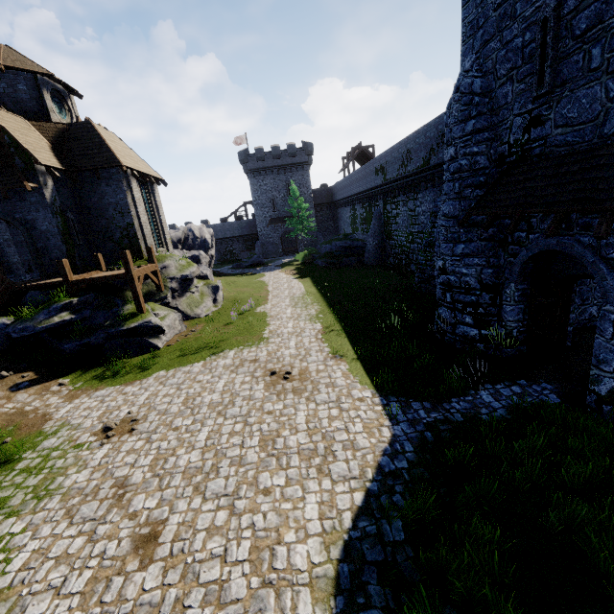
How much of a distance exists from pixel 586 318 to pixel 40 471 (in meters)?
19.3

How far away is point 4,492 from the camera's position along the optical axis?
295 inches

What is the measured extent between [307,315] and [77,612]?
572 inches

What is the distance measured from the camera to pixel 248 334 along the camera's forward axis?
15992mm

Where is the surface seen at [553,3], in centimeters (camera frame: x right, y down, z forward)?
(592, -731, 739)

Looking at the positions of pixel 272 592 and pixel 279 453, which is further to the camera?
pixel 279 453

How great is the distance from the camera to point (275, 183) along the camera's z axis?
1971 inches

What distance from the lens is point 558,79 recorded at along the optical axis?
7.63 meters

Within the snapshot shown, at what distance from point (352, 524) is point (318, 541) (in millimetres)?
717

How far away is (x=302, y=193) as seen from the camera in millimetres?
50844

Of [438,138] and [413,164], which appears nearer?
[438,138]

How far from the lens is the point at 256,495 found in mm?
6461

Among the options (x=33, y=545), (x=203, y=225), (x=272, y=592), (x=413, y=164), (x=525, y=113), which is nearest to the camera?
(x=272, y=592)

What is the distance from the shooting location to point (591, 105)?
6973 mm

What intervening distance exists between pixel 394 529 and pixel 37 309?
54.4ft

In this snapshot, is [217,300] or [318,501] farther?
[217,300]

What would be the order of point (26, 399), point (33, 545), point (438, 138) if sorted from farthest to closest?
point (438, 138) → point (26, 399) → point (33, 545)

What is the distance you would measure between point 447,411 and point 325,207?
50298 mm

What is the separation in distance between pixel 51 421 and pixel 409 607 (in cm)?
1168

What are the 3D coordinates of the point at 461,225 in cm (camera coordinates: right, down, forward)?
(537, -281, 1063)

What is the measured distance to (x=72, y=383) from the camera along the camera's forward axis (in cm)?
1281

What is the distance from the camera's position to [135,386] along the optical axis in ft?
39.5

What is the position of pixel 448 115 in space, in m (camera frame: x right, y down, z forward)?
(5.23, -7.07, 11.34)
